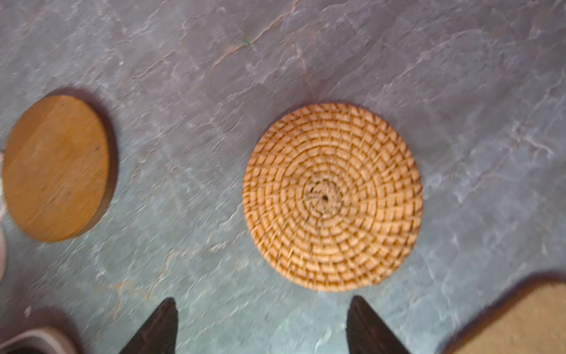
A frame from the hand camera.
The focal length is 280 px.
Along the viewing direction, how far away is point (539, 9)?
6.4 in
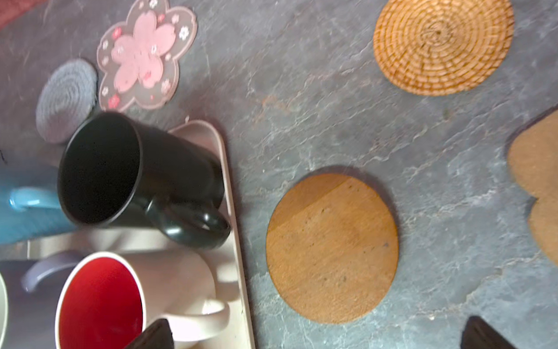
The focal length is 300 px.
Along the viewing direction, how far away is point (480, 251)?
7.8 in
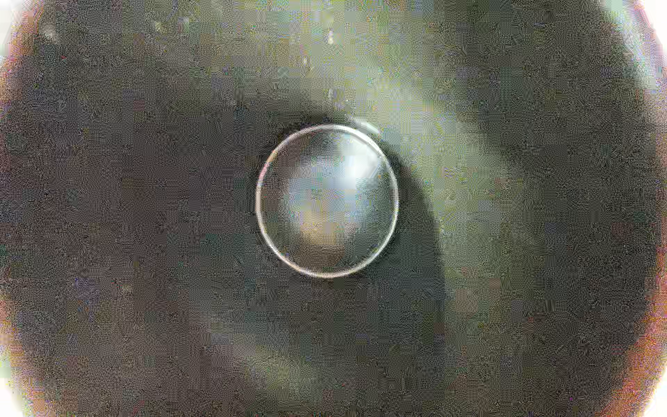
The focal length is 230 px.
Along the viewing direction, how far away is point (290, 387)?
3.1 in
